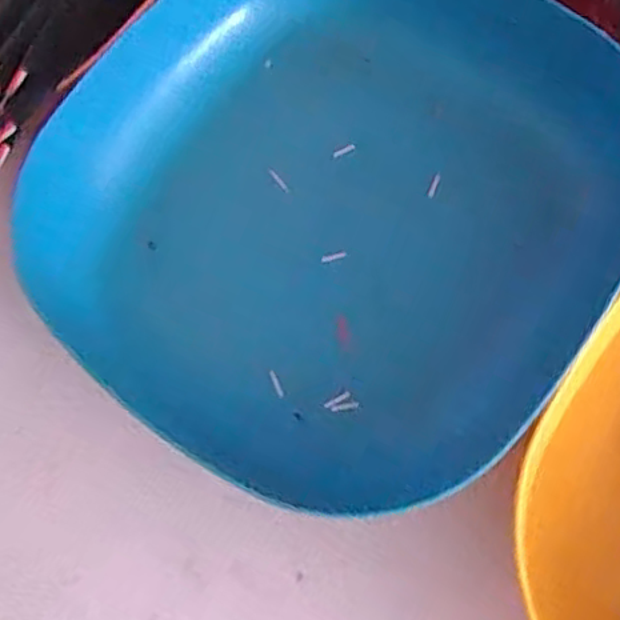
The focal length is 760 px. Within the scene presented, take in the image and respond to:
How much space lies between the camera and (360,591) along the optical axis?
179 mm

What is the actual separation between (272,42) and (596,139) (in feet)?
0.30

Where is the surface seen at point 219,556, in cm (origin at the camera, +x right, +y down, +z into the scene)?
(-2.1, 5.6, 18.6)

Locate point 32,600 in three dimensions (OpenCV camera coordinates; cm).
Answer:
(-6.4, 6.6, 18.8)

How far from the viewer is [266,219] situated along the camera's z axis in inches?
8.26

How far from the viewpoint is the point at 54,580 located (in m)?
0.19

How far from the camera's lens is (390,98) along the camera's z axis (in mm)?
208

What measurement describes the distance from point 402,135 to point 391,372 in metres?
0.07

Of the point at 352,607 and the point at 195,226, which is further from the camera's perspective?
the point at 195,226

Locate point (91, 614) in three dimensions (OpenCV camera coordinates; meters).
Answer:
(-0.050, 0.068, 0.186)

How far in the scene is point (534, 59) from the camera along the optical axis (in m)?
0.19

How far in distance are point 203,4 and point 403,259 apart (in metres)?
0.09

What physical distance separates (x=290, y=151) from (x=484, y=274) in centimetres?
6.5

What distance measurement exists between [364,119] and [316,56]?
23 millimetres

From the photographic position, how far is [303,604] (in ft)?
0.59

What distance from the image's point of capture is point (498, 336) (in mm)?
180

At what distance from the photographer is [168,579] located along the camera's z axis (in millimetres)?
187

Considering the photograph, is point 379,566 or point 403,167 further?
point 403,167

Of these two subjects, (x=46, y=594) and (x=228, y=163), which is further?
(x=228, y=163)

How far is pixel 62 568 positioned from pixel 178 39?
13.8 cm

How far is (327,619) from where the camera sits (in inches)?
7.05
